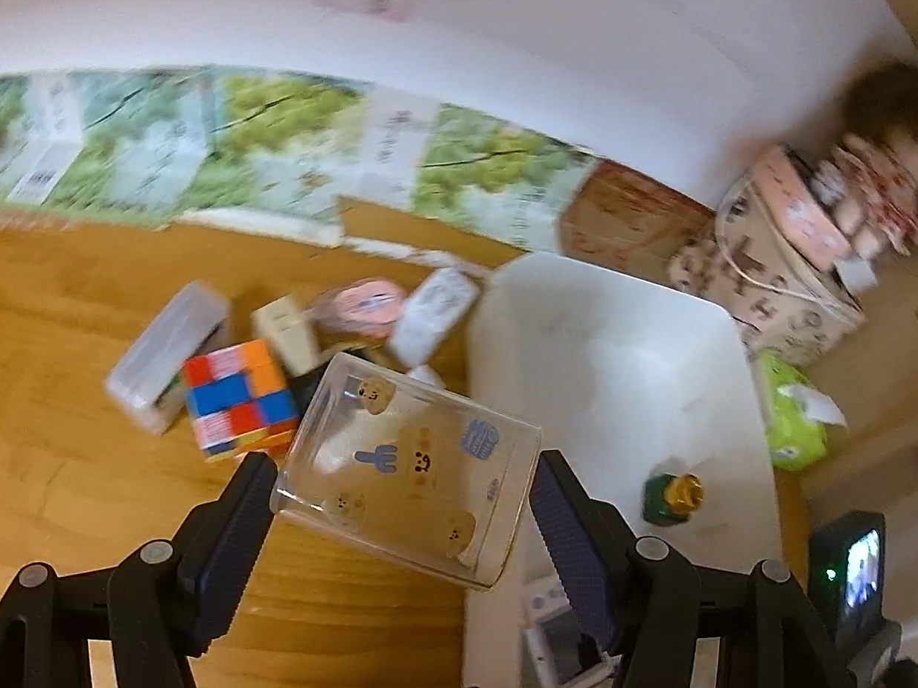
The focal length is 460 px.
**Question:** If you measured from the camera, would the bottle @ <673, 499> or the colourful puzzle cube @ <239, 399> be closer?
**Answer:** the colourful puzzle cube

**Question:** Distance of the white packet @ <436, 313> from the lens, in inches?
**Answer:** approximately 12.0 in

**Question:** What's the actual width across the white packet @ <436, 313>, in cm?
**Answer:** approximately 3.6 cm

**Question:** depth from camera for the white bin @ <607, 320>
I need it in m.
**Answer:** approximately 0.365 m

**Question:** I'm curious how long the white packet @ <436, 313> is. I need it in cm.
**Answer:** approximately 7.9 cm

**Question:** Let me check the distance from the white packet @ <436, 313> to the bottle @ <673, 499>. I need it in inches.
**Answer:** approximately 9.3 in

